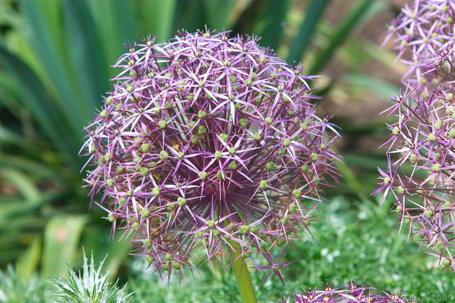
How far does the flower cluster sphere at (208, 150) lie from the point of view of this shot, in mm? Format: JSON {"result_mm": 559}
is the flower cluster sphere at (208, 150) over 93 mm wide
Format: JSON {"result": true}
